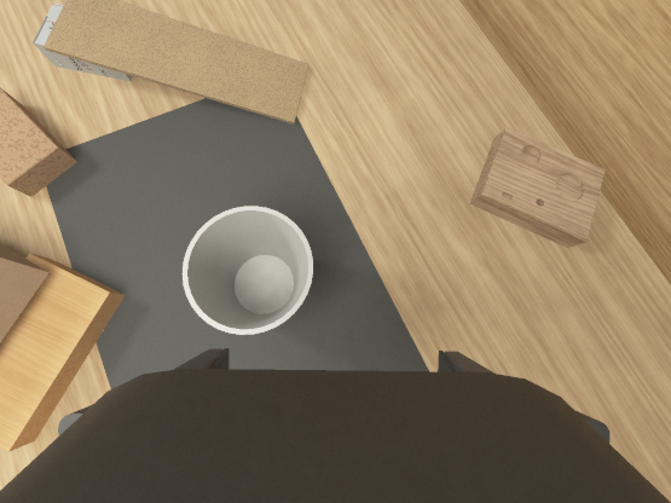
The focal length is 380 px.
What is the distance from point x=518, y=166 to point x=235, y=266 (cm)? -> About 26.5 centimetres.
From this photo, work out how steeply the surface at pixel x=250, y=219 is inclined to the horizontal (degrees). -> About 82 deg.
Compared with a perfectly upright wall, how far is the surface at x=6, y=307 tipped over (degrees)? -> About 20 deg.
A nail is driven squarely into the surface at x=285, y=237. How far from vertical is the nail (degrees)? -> About 82 deg.
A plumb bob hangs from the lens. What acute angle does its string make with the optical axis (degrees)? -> About 12 deg.
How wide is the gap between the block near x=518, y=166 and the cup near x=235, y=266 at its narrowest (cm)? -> About 17.1 centimetres.
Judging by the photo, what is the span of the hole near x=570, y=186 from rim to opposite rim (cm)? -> About 2.6 centimetres.
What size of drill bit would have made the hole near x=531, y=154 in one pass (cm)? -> About 1.8 centimetres.
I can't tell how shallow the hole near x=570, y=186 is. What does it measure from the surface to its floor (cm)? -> About 0.5 centimetres.
